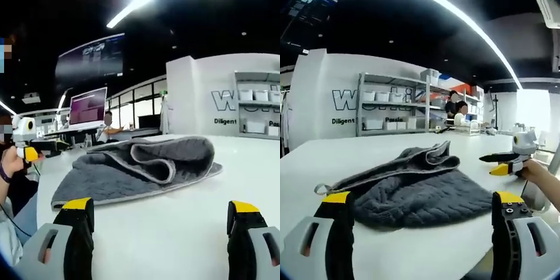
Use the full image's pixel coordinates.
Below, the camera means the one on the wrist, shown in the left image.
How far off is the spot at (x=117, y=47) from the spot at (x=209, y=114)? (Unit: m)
2.48 meters
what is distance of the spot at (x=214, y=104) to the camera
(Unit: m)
2.31 meters
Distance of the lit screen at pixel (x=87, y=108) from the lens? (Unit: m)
0.79 meters
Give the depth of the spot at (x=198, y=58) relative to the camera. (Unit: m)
2.36 meters
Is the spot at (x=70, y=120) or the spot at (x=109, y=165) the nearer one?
The spot at (x=109, y=165)
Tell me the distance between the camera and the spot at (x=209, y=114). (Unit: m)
2.43 meters
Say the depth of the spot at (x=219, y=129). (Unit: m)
2.30 meters
